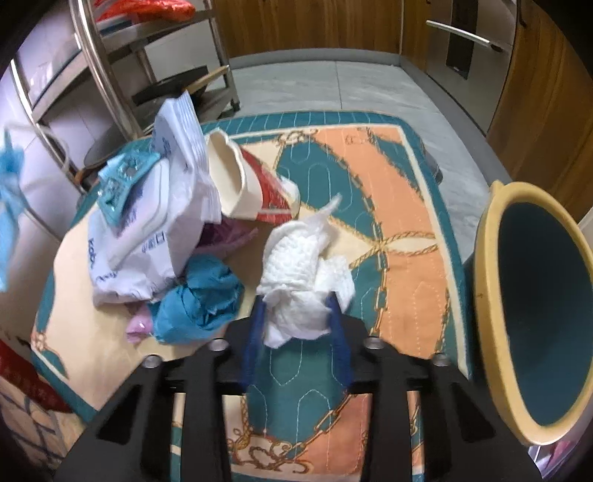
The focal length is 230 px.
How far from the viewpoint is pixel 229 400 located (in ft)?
0.379

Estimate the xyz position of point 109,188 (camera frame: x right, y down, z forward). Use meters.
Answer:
(-0.176, -0.053, 0.155)

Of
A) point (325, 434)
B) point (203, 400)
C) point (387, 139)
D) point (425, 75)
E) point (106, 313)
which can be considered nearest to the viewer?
point (203, 400)

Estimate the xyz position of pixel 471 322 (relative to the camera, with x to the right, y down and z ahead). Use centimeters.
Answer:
(12.1, 5.4, 11.8)

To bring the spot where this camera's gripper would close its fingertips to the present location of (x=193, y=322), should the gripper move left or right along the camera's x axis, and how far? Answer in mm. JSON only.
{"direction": "left", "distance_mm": 59}

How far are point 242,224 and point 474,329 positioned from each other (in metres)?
0.178

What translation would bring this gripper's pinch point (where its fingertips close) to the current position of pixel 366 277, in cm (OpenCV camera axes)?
(4.7, -1.4, 2.2)

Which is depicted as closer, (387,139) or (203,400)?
(203,400)

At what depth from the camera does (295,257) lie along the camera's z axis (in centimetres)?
12.5

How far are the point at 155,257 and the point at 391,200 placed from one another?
18.6 centimetres

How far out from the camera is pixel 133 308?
0.503 feet

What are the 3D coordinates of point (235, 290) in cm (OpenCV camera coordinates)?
(-4.1, 3.0, 14.5)

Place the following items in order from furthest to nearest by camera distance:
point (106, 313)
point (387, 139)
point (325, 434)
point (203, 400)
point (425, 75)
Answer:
point (425, 75) > point (387, 139) > point (106, 313) > point (325, 434) > point (203, 400)

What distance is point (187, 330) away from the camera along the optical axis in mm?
114

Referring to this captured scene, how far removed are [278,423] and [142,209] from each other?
167 millimetres

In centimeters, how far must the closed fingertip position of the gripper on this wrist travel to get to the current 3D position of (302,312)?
1.9

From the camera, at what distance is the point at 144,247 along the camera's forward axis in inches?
5.09

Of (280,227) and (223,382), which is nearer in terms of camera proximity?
(223,382)

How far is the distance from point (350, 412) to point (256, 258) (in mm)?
126

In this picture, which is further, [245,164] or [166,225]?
[245,164]

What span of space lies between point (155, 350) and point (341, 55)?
1662mm

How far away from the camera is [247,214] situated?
0.408ft

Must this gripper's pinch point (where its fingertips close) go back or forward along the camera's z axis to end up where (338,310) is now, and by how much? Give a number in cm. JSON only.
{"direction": "back", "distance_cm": 2.6}

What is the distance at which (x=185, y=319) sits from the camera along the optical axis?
4.41 inches

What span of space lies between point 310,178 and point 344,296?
0.392ft

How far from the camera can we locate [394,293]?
14.2cm

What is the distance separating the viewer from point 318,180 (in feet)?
0.673
